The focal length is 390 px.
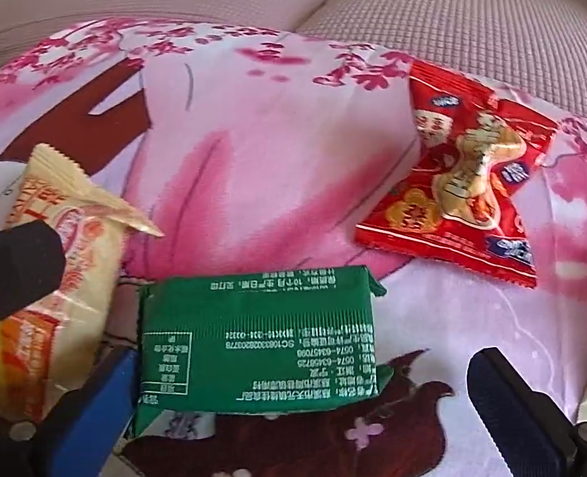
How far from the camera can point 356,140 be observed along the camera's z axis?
182 millimetres

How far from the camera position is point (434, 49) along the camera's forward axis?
267mm

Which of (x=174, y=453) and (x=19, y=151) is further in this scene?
(x=19, y=151)

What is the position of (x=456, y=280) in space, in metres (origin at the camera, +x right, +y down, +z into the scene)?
(0.062, 0.016, 0.138)

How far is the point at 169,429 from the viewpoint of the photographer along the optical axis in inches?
4.32

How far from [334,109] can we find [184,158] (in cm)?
8.2

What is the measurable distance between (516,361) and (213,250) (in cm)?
11.8

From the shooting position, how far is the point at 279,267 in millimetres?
142

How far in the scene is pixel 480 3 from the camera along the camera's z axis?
1.025 ft

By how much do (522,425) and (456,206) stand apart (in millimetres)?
79

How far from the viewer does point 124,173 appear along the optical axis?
0.164 meters

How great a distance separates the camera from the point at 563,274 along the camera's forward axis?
13.5 centimetres

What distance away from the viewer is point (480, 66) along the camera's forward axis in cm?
24.9

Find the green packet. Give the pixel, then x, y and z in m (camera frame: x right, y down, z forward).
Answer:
(258, 346), at (-0.010, 0.029, 0.104)

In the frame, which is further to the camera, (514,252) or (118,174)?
(118,174)

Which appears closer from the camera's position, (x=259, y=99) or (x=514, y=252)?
(x=514, y=252)

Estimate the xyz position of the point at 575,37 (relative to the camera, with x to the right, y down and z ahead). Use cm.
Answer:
(27.3, -19.6, 26.8)

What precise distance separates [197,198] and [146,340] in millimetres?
68
